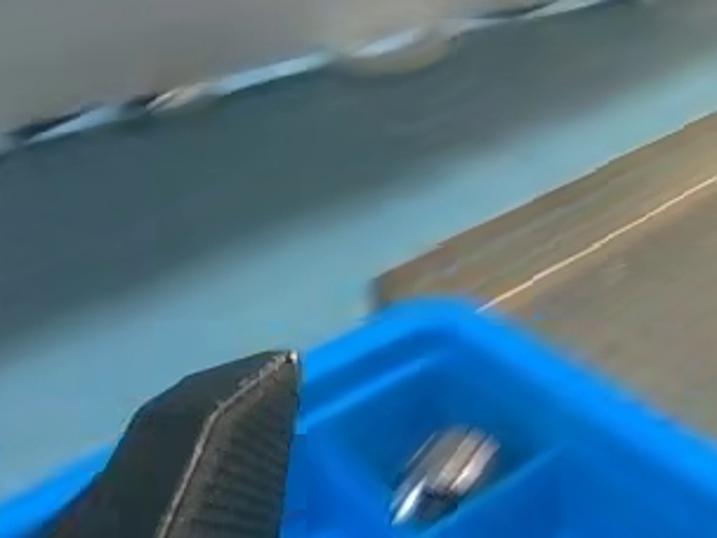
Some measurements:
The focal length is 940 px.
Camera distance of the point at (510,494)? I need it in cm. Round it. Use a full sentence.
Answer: The camera sees the point at (510,494) at a depth of 24 cm.
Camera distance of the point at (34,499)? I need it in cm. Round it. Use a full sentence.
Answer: The camera sees the point at (34,499) at a depth of 24 cm.
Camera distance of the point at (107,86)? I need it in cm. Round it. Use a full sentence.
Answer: The camera sees the point at (107,86) at a depth of 65 cm.
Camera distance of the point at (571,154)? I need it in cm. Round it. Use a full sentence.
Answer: The camera sees the point at (571,154) at a depth of 50 cm.
